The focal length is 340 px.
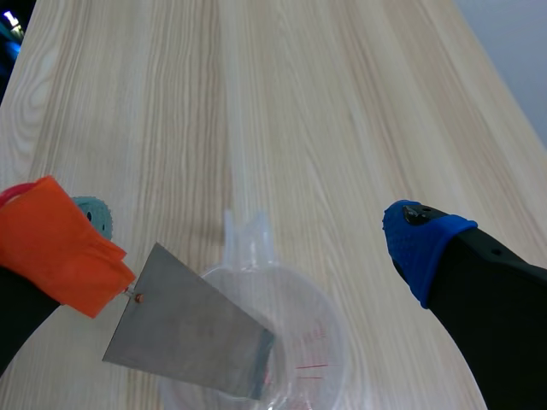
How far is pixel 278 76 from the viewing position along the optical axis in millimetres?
380

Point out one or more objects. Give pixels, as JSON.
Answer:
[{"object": "clear plastic measuring cup", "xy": [303, 337]}, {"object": "thin metal sheet", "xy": [185, 329]}]

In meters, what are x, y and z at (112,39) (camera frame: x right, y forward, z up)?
(-0.181, 0.359, 0.178)

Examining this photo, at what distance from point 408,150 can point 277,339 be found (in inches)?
9.59

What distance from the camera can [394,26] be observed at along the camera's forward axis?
47.7cm

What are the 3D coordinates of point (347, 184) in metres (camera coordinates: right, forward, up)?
(0.067, 0.326, 0.019)

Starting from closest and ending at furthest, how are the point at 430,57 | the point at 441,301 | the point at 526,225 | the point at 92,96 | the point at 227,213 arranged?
the point at 441,301 → the point at 227,213 → the point at 92,96 → the point at 526,225 → the point at 430,57

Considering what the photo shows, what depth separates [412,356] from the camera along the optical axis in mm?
258

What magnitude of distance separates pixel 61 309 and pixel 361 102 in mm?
349

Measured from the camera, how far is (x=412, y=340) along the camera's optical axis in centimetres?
26.4

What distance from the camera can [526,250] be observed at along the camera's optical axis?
0.328 m

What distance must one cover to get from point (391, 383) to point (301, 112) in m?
0.265

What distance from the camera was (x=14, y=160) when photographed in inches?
10.76

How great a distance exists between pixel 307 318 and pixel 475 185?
0.272m

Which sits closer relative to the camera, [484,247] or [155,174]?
[484,247]

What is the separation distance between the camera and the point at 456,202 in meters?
0.341

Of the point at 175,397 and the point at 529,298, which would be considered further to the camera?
the point at 175,397

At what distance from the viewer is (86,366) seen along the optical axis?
21.5cm
